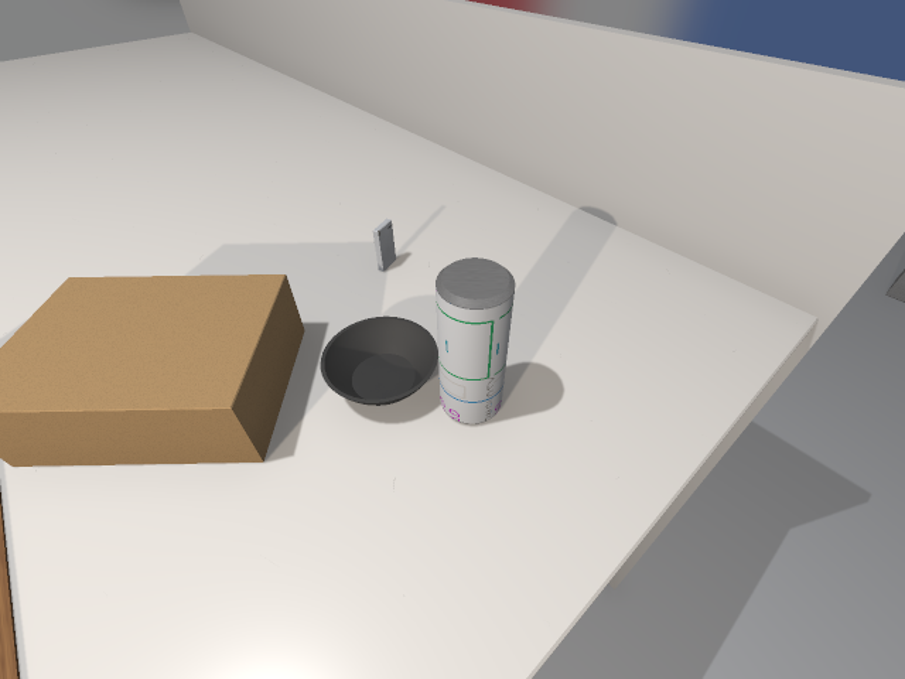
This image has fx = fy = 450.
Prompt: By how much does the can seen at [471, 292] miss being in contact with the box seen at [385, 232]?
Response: 18.3 centimeters.

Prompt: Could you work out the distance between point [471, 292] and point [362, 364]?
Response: 16.9 centimeters.

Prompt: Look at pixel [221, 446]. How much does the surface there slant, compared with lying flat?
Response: 90°.

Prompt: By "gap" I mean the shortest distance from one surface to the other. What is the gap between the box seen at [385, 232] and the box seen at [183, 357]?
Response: 11.9 centimeters.

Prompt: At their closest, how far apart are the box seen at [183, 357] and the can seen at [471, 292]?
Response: 13.7 centimeters.

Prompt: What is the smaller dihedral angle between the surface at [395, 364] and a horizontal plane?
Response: 0°.

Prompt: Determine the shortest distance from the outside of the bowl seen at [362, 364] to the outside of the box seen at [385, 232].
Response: 11.4 centimeters.

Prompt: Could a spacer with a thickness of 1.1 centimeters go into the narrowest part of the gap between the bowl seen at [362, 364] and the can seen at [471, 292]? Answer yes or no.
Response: No.

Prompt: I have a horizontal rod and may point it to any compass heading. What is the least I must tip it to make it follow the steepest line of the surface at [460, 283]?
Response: 0°.

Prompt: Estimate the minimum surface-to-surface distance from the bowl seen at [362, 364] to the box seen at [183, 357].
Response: 3.6 centimeters.

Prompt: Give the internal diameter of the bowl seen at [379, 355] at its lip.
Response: 9.4 centimeters.

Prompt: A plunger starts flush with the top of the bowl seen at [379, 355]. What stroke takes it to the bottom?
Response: 2.8 centimeters.

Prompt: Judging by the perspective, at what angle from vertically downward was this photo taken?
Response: 45°.

